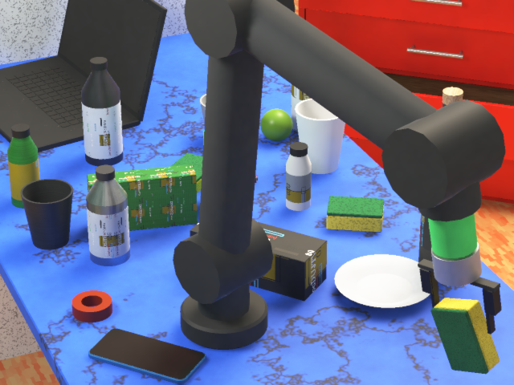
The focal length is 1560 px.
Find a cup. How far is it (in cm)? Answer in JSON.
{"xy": [320, 135], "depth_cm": 268.7}
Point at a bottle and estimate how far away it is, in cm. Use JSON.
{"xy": [101, 116], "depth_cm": 271.5}
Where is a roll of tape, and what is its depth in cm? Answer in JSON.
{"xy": [92, 312], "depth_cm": 231.5}
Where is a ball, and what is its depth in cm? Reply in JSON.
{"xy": [276, 124], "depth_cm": 280.9}
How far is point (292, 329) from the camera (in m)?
2.305
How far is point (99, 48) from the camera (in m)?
3.022
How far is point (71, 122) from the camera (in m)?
2.890
